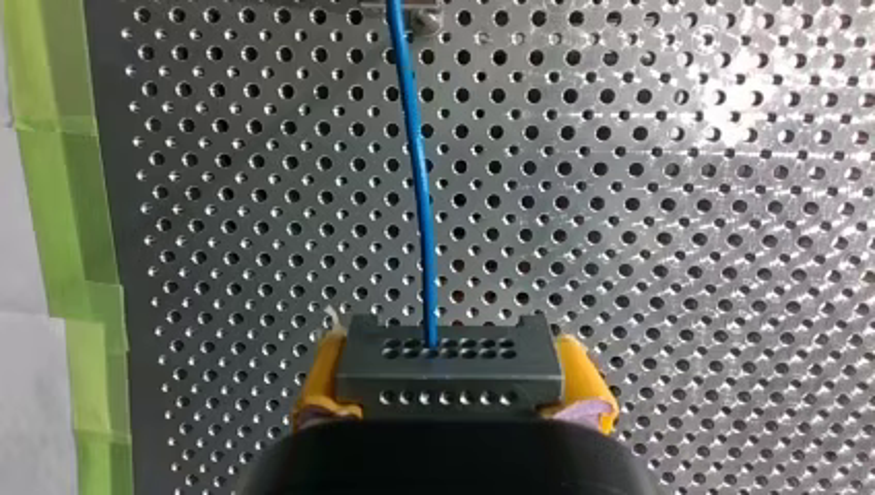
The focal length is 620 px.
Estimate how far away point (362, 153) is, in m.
0.362
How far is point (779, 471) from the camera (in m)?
0.404
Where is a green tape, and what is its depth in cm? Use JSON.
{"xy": [44, 23], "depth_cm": 35.2}
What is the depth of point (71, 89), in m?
0.362
